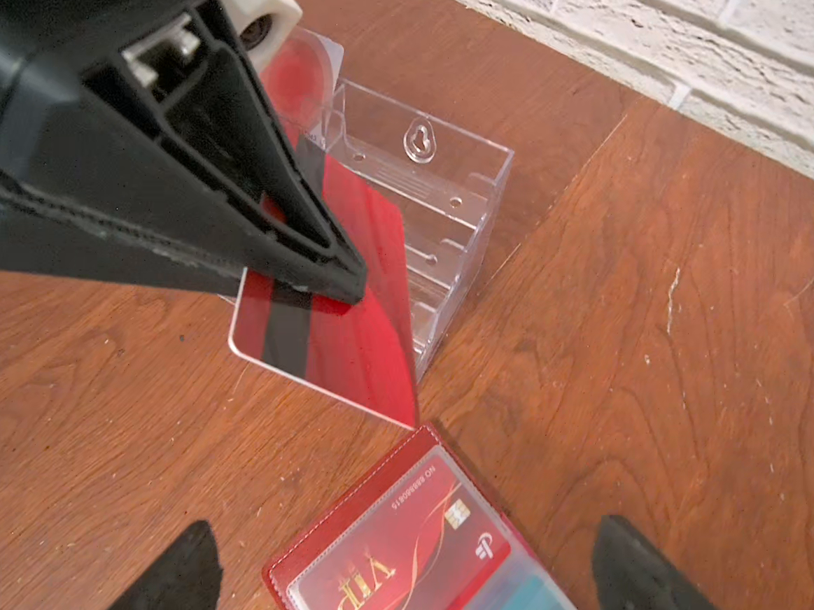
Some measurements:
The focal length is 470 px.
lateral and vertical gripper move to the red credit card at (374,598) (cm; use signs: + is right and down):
[-1.2, 13.1]
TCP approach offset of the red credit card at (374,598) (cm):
6.7
